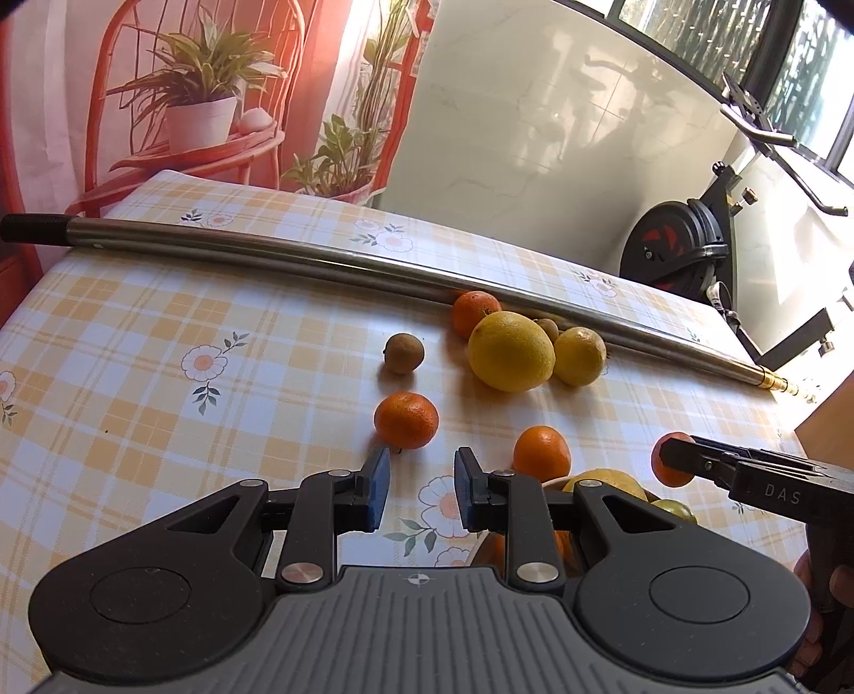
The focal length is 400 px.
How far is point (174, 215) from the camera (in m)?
0.334
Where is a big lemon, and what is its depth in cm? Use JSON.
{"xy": [511, 351], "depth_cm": 25.4}
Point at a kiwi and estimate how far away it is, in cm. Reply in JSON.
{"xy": [404, 353], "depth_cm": 26.0}
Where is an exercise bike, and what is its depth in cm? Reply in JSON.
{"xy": [684, 251], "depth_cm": 104.9}
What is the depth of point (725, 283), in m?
0.896
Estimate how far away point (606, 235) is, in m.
1.453
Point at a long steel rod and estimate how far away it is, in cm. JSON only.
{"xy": [321, 262], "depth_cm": 30.2}
